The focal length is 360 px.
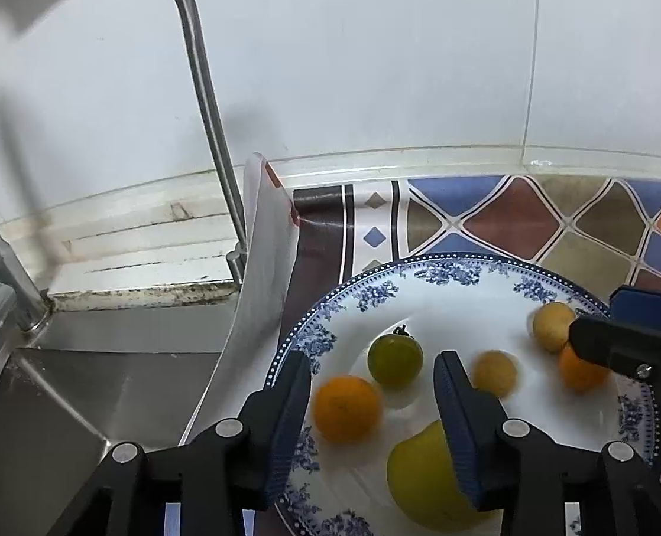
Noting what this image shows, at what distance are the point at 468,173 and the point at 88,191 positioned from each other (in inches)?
14.11

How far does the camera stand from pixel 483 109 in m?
0.253

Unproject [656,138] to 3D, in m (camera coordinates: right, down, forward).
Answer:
(0.329, -0.136, 0.241)

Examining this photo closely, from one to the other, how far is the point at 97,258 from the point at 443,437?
0.363 meters

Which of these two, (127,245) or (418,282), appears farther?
(127,245)

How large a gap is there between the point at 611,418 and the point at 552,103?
0.247 metres

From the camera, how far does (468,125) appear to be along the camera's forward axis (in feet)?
0.863

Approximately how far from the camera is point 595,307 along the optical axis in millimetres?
187

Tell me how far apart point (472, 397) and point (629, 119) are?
335 mm

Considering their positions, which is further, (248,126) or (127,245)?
(127,245)

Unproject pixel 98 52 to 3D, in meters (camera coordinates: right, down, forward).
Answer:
(-0.199, -0.175, 0.217)

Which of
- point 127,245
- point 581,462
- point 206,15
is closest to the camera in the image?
point 581,462

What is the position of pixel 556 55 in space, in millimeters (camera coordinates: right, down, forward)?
(175, -173, 213)

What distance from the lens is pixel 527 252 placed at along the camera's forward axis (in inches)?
10.06

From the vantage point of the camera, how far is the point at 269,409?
9.0 cm

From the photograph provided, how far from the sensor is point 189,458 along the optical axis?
0.070 meters

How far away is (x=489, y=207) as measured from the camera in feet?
0.891

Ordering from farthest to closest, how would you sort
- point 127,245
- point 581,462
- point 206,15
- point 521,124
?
point 127,245, point 521,124, point 206,15, point 581,462

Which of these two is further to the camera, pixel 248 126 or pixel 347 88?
pixel 248 126

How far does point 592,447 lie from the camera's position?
0.428 feet

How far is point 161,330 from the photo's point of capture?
26.7 centimetres

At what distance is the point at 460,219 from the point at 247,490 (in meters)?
0.264

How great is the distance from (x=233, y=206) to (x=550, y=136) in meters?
0.265
